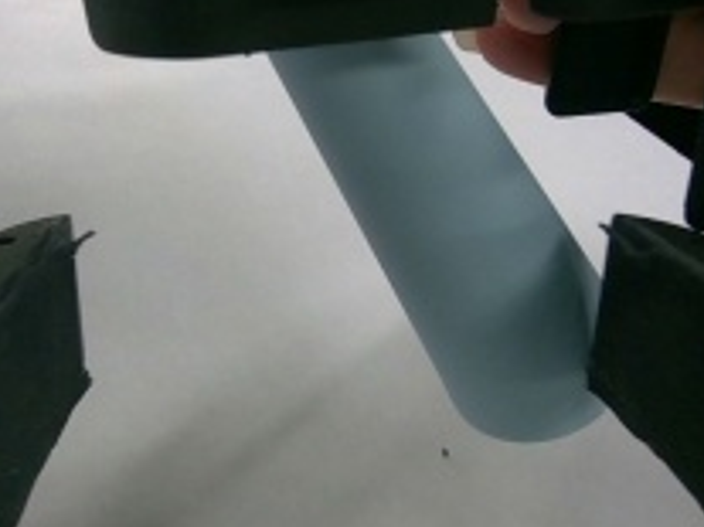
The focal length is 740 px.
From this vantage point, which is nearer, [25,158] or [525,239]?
[525,239]

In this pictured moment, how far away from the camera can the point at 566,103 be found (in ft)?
0.34

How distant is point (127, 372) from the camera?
158 millimetres

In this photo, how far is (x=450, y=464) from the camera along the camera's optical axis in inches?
7.37

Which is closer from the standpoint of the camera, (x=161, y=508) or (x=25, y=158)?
(x=161, y=508)

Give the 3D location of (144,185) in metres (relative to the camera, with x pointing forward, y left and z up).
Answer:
(0.201, 0.058, 0.022)

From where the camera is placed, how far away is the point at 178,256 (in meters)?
0.19

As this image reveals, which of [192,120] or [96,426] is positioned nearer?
[96,426]

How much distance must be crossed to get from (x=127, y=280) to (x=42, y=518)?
0.06 meters

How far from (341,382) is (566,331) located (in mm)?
91

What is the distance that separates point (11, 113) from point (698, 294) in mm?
174

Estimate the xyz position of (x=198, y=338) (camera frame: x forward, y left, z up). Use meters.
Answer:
(0.174, 0.036, -0.018)

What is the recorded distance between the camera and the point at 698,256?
9.4 centimetres

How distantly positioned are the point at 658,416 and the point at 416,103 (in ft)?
0.16

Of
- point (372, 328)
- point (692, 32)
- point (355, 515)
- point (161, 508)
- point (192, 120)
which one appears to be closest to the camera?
point (692, 32)

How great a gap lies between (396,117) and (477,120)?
1.2 centimetres

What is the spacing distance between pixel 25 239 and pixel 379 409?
11.0 cm

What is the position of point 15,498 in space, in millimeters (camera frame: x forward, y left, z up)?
(87, 40, -28)

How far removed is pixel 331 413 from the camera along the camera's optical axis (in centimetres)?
17.9

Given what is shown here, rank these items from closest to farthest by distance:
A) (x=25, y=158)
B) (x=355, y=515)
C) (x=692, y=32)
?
(x=692, y=32), (x=355, y=515), (x=25, y=158)

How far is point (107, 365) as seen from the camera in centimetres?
15.6

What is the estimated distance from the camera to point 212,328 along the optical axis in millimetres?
179

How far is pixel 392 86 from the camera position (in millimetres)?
84
